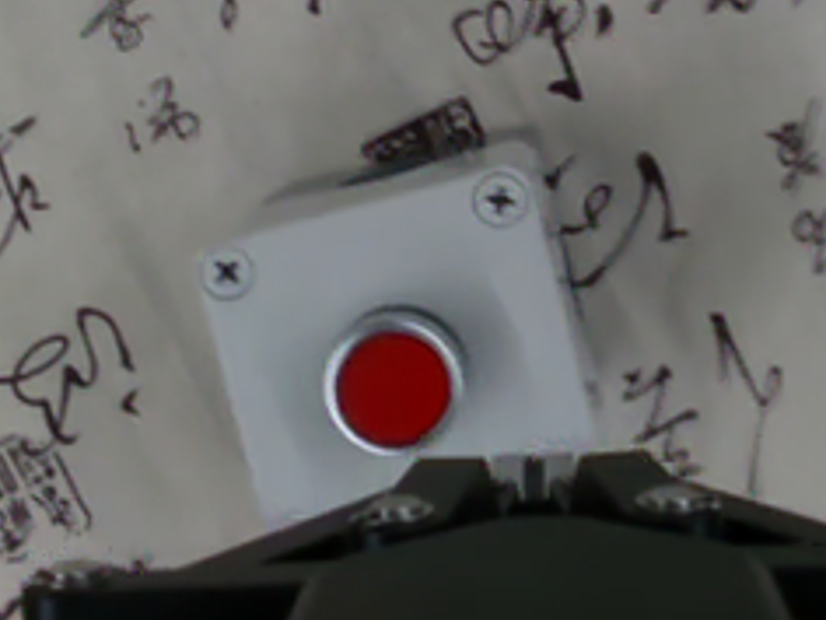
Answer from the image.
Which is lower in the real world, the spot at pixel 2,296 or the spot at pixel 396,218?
The spot at pixel 2,296.

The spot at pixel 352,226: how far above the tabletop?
Approximately 8.0 cm.

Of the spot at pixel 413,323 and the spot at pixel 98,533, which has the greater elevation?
The spot at pixel 413,323.

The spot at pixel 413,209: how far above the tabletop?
Approximately 8.0 cm.

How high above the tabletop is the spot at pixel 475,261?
Approximately 8.0 cm.

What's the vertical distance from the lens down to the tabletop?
Approximately 39.8 cm.

